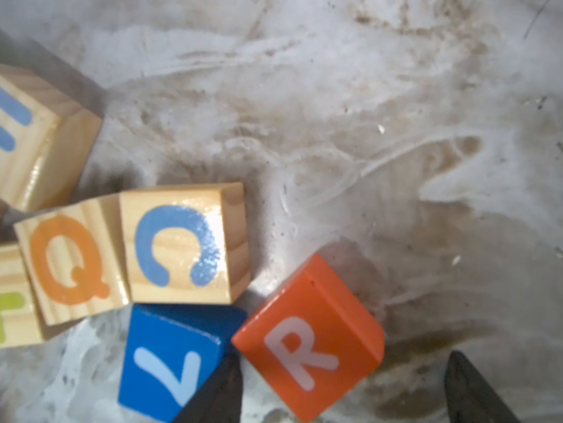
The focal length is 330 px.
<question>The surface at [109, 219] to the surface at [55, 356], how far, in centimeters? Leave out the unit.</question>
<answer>6.3</answer>
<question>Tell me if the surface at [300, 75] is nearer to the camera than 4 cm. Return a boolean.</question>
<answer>false</answer>
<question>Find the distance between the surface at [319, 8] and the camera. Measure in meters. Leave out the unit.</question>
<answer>0.087</answer>
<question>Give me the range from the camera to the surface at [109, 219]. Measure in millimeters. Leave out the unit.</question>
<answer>104</answer>
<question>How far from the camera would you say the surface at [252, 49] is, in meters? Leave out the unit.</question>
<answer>0.095</answer>
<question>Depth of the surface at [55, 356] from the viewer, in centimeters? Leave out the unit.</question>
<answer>13.7</answer>
